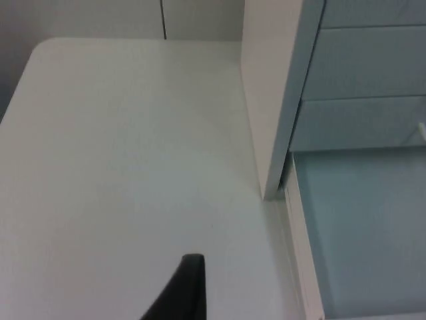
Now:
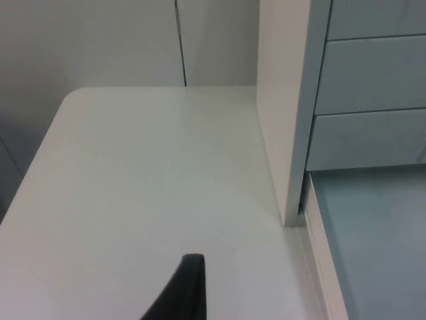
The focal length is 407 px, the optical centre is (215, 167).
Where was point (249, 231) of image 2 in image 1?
[228, 205]
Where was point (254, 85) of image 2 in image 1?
[238, 41]
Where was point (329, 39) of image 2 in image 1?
[322, 27]
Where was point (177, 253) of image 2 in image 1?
[156, 227]
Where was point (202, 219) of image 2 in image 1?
[182, 191]
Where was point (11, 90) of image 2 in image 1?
out of view
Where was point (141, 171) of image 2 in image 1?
[118, 136]
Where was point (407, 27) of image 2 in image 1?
[406, 17]
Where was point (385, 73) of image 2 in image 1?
[378, 61]
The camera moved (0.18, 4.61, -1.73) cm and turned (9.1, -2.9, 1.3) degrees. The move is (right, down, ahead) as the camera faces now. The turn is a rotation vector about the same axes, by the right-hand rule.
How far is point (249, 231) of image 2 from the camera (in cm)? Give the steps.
In image 1: (228, 205)
Lens distortion: small
Corrected for the turn = (228, 205) rotated by (-9.1, 2.9, -1.3) degrees = (251, 271)
Parallax in y = 271 - 231 = 40 px
Pixels from centre = 271 - 167 = 104 px
Depth = (focal length × move down - pixels from centre × move ahead) / parallax = (407 × 4.61 - 104 × (-1.73)) / 40 = (1876.27 - (-179.92)) / 40 = 2056.19 / 40 = 51.4 cm
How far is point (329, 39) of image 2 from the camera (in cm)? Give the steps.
In image 1: (322, 27)
Lens distortion: small
Corrected for the turn = (322, 27) rotated by (-9.1, 2.9, -1.3) degrees = (337, 92)
Parallax in y = 92 - 39 = 53 px
Pixels from centre = 92 - 167 = -75 px
Depth = (focal length × move down - pixels from centre × move ahead) / parallax = (407 × 4.61 - (-75) × (-1.73)) / 53 = (1876.27 - 129.75) / 53 = 1746.52 / 53 = 33.0 cm
